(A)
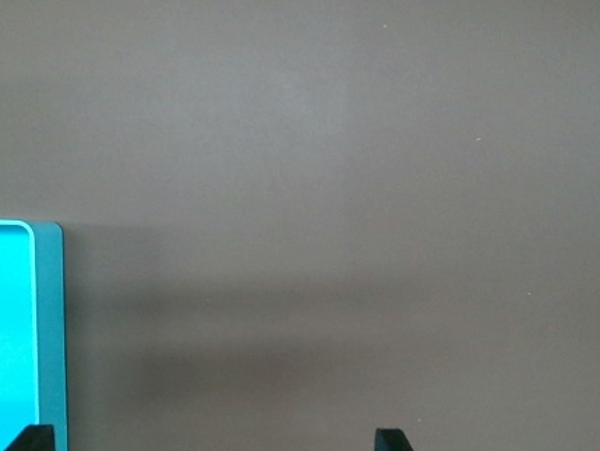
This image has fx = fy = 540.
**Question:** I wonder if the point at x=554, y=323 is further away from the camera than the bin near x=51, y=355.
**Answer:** Yes.

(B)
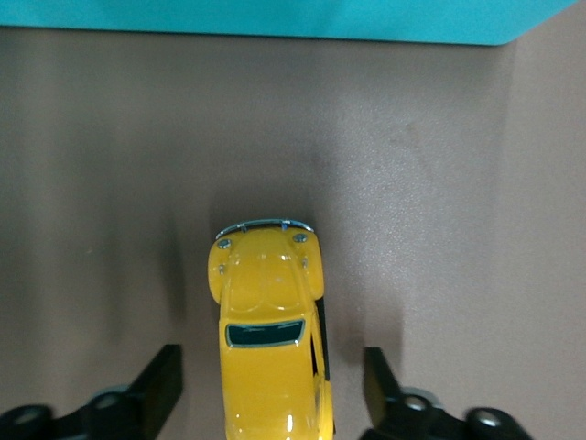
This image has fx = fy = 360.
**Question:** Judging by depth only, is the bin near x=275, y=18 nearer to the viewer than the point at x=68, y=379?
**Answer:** Yes.

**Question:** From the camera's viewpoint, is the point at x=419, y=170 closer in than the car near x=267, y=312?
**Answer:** No.

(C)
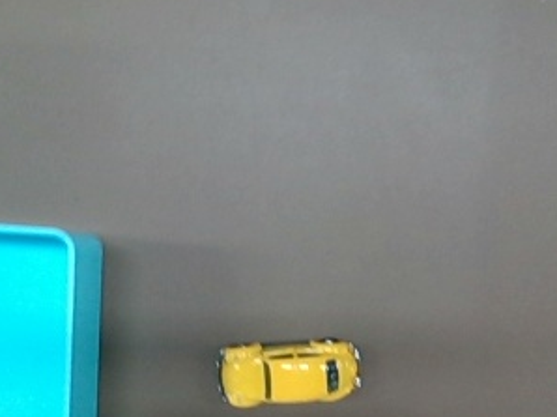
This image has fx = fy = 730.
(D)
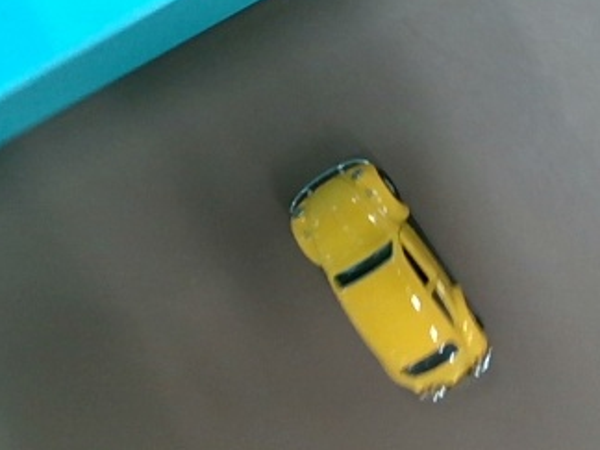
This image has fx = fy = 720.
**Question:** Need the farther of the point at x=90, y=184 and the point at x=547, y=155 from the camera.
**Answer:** The point at x=90, y=184.

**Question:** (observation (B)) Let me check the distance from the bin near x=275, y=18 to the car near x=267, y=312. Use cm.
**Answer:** Around 11.2 centimeters.

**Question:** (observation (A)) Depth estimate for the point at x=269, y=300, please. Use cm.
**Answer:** Around 57.8 centimeters.

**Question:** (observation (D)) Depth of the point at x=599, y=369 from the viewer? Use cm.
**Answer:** Around 31.7 centimeters.

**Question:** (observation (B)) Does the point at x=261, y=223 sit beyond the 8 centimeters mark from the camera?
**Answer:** Yes.

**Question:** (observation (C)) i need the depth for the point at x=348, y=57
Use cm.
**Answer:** Around 57.1 centimeters.

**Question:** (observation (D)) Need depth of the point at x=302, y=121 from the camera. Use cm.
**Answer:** Around 32.4 centimeters.

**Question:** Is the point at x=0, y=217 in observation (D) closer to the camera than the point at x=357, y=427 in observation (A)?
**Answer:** Yes.

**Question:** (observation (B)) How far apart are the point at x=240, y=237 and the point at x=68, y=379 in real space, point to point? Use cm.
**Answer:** Around 11.4 centimeters.

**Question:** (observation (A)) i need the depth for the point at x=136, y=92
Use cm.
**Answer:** Around 54.5 centimeters.

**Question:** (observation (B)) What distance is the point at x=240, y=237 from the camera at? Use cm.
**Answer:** Around 14.9 centimeters.

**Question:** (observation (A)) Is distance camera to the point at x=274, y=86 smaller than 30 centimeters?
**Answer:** No.

